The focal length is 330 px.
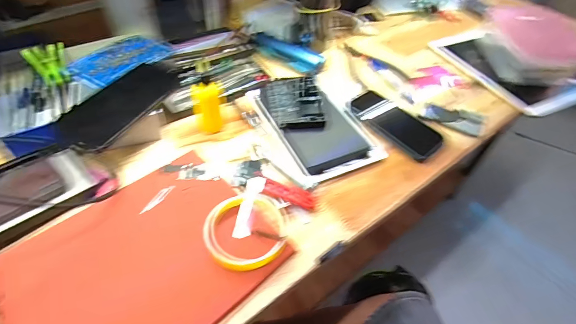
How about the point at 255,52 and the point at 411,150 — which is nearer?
the point at 411,150

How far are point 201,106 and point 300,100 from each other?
0.458ft

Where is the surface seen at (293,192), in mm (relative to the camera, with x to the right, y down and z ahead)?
(7, 37, 395)

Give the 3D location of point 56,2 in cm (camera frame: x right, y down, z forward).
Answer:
(-34.4, -23.7, 48.7)

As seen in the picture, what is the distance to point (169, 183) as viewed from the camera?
394mm

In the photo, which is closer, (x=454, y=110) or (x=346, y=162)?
(x=346, y=162)

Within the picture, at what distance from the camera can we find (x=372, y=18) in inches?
28.28

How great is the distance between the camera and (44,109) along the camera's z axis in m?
0.468

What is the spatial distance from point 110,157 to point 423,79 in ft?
1.677

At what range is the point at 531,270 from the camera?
1145 millimetres

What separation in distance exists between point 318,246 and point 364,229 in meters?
0.061

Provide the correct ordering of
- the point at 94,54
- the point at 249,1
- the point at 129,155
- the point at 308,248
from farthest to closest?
the point at 249,1, the point at 94,54, the point at 129,155, the point at 308,248

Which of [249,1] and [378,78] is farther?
[249,1]

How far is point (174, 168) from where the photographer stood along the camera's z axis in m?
0.410

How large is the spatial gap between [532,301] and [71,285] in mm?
1403

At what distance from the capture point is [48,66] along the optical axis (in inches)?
17.61

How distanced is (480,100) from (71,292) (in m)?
0.619

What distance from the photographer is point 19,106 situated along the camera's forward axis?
0.469m

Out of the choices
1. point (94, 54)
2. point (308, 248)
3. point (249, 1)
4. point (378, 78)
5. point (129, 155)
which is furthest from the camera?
point (249, 1)

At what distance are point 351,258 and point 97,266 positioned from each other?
2.578ft

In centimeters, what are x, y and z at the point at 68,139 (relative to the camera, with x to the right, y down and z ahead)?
(-26.1, -2.7, 39.0)

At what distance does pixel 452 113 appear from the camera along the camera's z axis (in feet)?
1.701

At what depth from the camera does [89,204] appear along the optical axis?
370 mm
